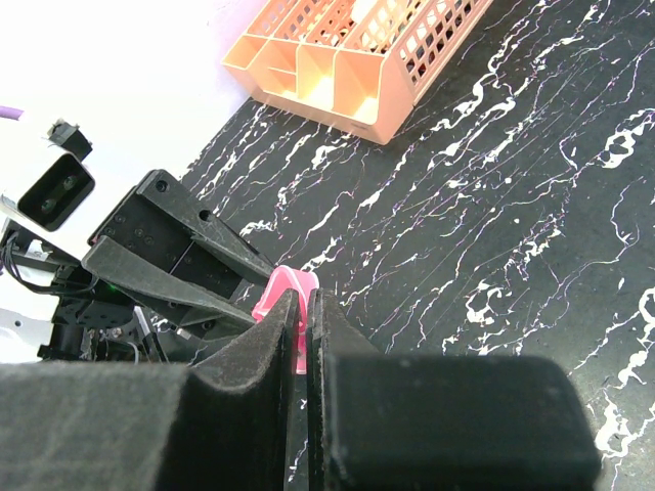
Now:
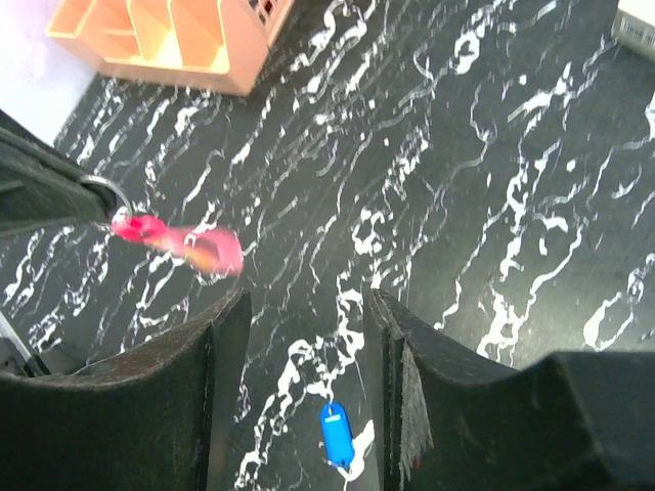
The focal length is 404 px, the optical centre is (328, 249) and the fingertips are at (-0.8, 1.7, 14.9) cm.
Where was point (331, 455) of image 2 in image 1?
out of view
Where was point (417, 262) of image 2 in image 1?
[528, 345]
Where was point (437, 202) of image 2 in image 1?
[560, 291]
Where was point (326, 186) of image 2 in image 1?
[448, 249]
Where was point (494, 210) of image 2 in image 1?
[622, 315]
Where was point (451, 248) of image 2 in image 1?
[568, 340]
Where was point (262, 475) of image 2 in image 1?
out of view
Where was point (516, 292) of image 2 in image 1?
[633, 405]
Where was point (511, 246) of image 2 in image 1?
[635, 356]
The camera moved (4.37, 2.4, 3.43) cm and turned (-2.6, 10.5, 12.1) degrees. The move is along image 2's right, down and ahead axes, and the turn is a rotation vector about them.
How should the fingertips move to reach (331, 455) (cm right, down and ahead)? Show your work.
Same point in image 1: out of view, so can't triangulate
Depth: about 31.3 cm
Right of the camera: about 0.3 cm
Down from the camera: about 16.1 cm
From the fingertips = (right, down, depth) - fingertips = (0.3, 16.1, 31.3) - (-0.8, 1.7, 14.9) = (1.1, 14.4, 16.4) cm
Would closing now pinch that exact spot? no
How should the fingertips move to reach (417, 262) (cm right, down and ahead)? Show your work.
Same point in image 1: (528, 345)
Lens distortion: small, but the shift is too small to rely on once the turn is undone
Depth: about 33.5 cm
Right of the camera = (x - centre x) * depth / focal length = (417 - 328) * 33.5 / 404 = 7.4 cm
Down from the camera = (y - centre y) * depth / focal length = (262 - 249) * 33.5 / 404 = 1.1 cm
From the fingertips = (right, down, depth) - fingertips = (7.4, 1.1, 33.5) - (-0.8, 1.7, 14.9) = (8.2, -0.6, 18.6) cm
Would closing now pinch that exact spot? no
